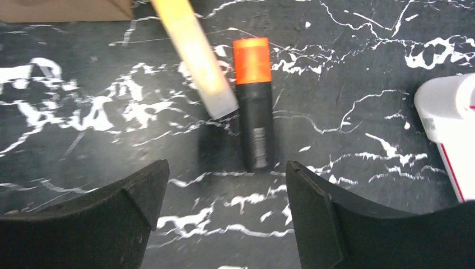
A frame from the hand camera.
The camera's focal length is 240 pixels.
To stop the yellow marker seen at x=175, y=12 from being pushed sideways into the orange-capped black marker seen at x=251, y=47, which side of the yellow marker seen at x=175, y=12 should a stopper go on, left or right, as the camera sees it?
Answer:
right
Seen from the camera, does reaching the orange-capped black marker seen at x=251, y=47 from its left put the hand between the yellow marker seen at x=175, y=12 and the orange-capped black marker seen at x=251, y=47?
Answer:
yes
